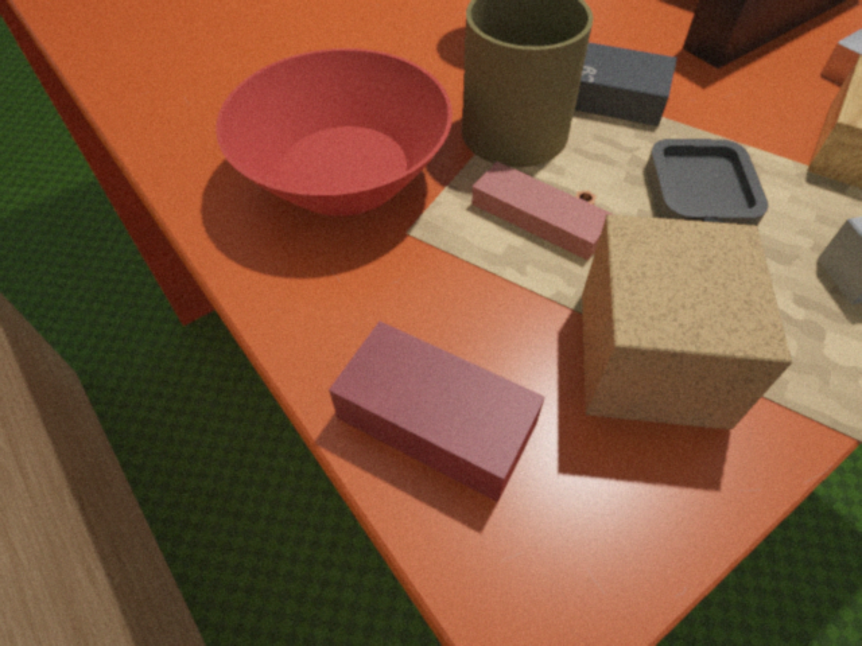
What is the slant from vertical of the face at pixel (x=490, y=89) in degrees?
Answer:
0
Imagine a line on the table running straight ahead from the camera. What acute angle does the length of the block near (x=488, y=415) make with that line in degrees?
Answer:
60
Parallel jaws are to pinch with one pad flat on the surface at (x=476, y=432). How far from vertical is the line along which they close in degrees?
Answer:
0
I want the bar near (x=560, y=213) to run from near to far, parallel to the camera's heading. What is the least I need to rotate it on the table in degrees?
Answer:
54
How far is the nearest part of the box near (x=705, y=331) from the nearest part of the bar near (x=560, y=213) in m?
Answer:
0.03
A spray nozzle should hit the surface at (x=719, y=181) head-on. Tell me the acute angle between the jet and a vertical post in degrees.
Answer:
0
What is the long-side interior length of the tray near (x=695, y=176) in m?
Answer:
0.06
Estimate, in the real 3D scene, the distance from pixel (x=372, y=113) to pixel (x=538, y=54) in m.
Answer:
0.13
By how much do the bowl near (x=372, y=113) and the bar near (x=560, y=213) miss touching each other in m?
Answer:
0.03
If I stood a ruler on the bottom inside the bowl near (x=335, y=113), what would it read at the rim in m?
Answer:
0.04
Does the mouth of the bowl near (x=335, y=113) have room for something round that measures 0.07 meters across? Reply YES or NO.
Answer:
YES.
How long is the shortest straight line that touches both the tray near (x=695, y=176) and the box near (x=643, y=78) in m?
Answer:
0.03
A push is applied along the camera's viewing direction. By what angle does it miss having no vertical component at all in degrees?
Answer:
55
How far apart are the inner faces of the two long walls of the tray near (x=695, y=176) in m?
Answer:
0.05
